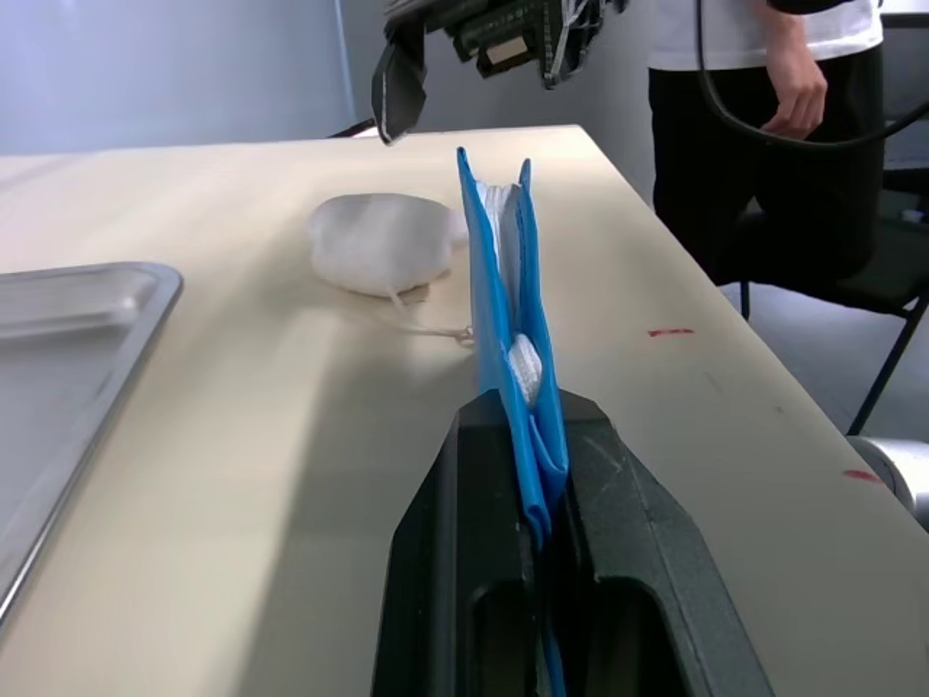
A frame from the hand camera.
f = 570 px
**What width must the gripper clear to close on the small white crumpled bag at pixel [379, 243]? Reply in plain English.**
I'd estimate 80 mm.

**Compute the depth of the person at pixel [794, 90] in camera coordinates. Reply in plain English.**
Somewhere near 791 mm.

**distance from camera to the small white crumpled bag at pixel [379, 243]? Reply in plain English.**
About 288 mm from the camera.

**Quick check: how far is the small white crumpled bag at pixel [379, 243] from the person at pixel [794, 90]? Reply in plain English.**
approx 778 mm

